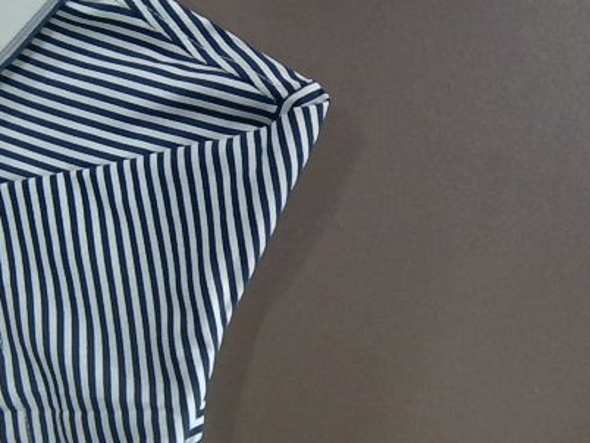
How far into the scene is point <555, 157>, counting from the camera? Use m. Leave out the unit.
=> 0.288
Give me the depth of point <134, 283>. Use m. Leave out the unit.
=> 0.295
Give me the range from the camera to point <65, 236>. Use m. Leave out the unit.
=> 0.300
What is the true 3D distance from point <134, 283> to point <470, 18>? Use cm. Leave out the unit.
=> 18.7
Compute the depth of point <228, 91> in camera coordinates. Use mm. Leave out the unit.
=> 298
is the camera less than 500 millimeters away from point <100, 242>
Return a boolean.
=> True
